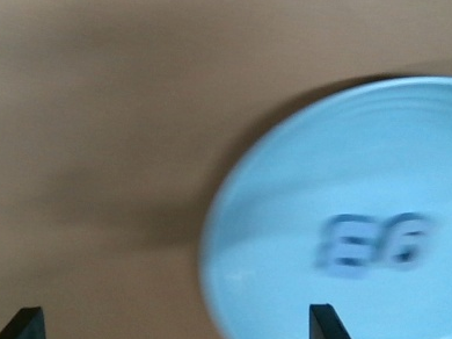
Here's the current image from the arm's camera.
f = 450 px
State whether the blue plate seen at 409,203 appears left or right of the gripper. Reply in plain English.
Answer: The blue plate seen at 409,203 lies to the gripper's right.
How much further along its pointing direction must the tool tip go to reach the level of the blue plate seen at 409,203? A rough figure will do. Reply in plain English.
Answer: Projected onto the approach axis, the distance from the fingertips to the blue plate seen at 409,203 comes to 73 mm.
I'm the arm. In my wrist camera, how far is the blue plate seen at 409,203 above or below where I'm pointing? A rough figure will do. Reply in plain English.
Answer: The vertical component of the blue plate seen at 409,203's offset from the gripper axis, in the wrist image, is 22 mm up.
